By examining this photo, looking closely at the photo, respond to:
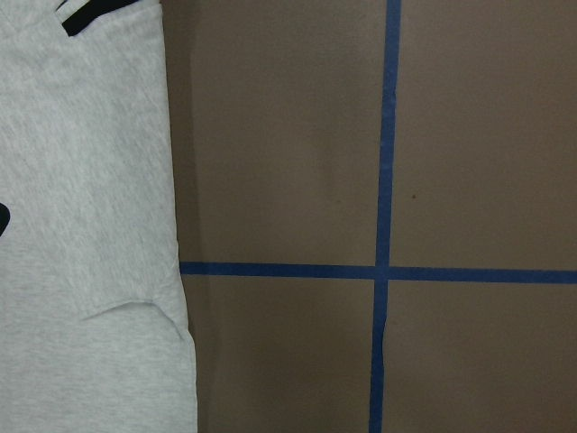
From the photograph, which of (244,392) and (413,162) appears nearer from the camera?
(413,162)

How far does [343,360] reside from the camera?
1.037 feet

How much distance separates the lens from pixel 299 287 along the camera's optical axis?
1.027 feet

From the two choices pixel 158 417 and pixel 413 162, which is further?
pixel 158 417

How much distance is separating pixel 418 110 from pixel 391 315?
15.1 cm

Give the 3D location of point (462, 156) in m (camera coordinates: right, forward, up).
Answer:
(0.124, 0.299, 0.042)

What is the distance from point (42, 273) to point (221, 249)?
13.9cm

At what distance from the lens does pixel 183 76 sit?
304mm

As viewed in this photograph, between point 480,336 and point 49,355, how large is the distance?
0.330 m

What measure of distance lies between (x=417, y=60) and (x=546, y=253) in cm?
16.7

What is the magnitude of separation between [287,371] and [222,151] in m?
0.174

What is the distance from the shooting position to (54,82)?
302 millimetres

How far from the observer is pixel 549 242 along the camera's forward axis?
302 millimetres

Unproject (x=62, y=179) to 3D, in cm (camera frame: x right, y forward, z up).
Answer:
(-16.9, 31.0, 2.7)

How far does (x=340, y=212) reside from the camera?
1.006 feet

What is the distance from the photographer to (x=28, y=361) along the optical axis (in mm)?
324

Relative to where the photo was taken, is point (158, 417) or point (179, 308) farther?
point (158, 417)

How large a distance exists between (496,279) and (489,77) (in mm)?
145

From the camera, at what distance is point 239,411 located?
323 mm

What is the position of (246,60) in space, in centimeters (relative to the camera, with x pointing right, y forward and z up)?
(-3.1, 30.0, 11.1)

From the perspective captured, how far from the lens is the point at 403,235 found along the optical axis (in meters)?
0.306
